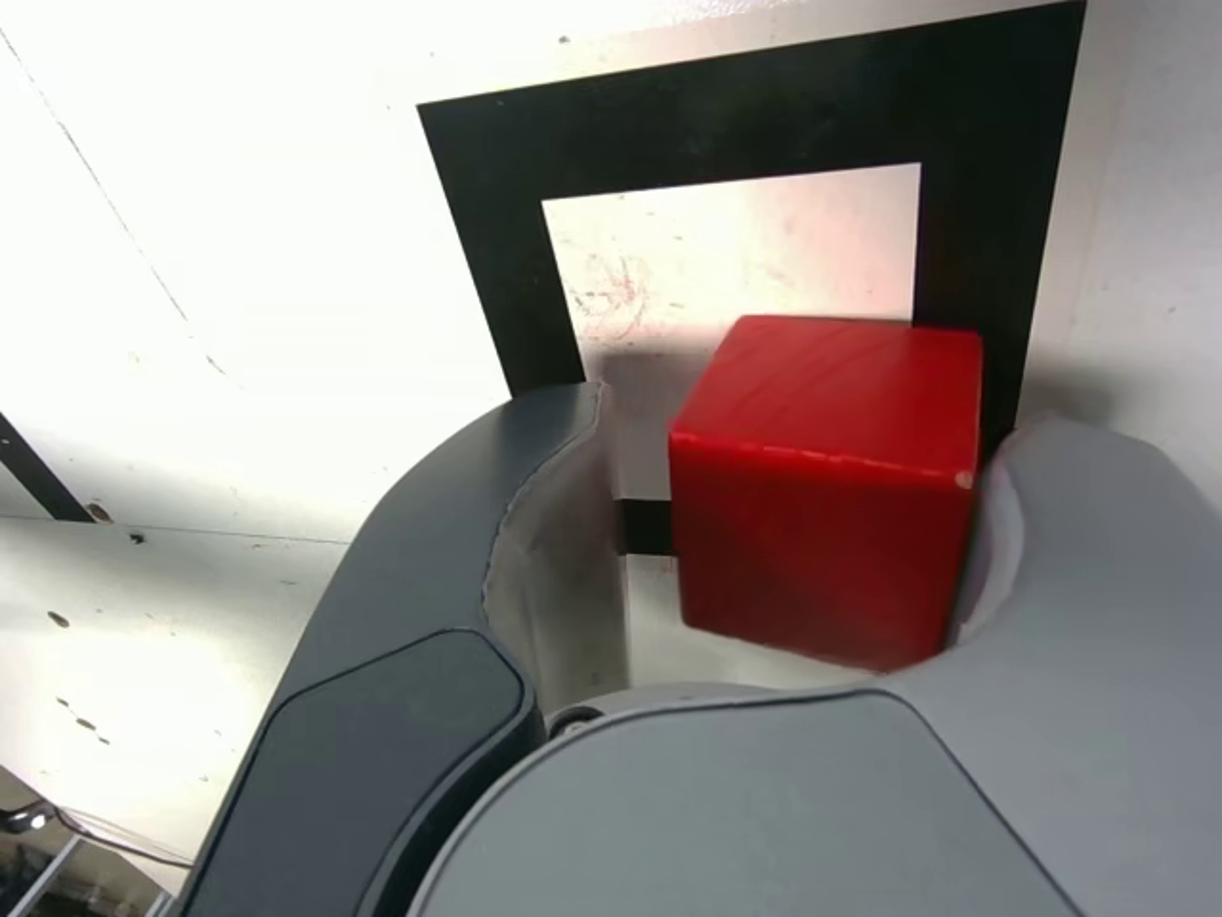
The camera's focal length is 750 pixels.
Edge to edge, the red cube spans 4.1 centimeters.
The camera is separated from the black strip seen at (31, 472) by 23.7 centimeters.
